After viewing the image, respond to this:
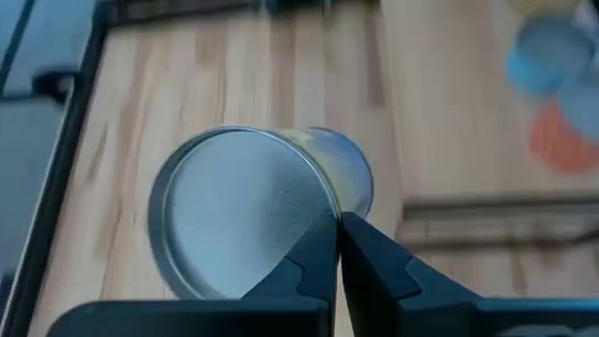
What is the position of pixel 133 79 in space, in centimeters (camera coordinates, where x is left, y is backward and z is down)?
(28.3, -61.1, -15.2)

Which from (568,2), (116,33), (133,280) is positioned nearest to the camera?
(568,2)

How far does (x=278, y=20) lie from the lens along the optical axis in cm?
60.4

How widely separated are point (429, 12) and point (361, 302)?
1.214ft

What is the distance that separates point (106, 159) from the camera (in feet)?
1.836

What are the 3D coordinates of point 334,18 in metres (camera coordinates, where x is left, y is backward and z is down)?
(-0.057, -0.585, -0.248)

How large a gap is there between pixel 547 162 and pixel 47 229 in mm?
621

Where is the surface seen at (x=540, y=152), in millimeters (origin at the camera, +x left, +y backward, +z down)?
(-200, -291, -13)

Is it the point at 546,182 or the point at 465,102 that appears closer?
the point at 546,182

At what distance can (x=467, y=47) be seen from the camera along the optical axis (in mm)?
347

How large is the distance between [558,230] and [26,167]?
1989mm

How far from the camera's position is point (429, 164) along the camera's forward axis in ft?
1.025

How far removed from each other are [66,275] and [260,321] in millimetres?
577

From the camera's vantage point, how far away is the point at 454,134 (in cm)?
31.8

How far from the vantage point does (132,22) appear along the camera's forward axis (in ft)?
2.153

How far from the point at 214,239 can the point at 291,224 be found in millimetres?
31

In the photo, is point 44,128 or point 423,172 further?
point 44,128

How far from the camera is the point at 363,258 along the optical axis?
77mm

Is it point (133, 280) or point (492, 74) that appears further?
point (133, 280)

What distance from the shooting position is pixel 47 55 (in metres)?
1.913

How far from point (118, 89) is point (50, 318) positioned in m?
0.361

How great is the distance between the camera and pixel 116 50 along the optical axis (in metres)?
0.645

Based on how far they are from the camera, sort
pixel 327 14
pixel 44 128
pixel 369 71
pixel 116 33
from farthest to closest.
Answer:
pixel 44 128 > pixel 116 33 > pixel 327 14 > pixel 369 71
